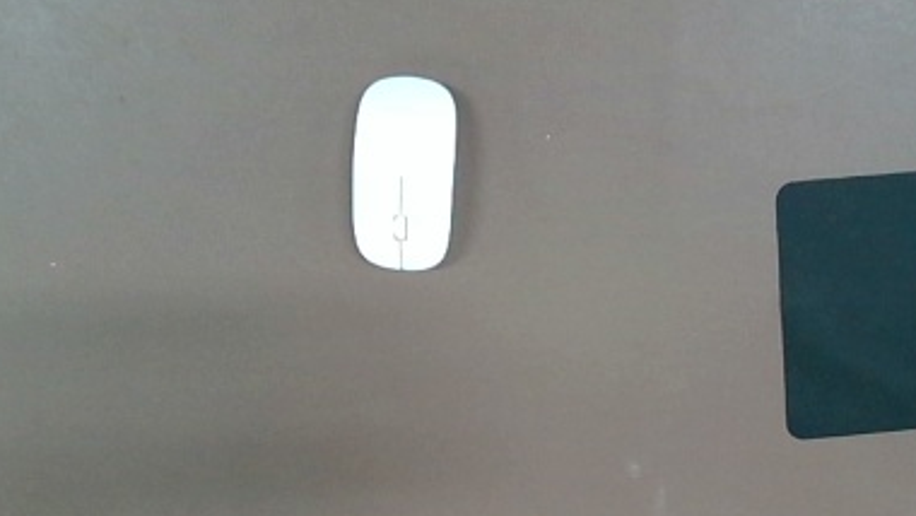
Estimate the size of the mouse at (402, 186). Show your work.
Real size: about 11.2 cm
Edge pixels: (397, 268), (409, 76)
Size in the image = sqrt((409 - 397)^2 + (268 - 76)^2) = 192 px
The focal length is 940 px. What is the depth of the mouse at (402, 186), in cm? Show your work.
Distance from the camera = focal length * real size / size in the image = 940 * 11.2 / 192 = 54.8 cm
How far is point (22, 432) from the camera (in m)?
0.582
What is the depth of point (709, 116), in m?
0.552
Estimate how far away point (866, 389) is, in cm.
58.6
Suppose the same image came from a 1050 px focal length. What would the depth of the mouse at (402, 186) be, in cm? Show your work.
Distance from the camera = focal length * real size / size in the image = 1050 * 11.2 / 192 = 61.2 cm
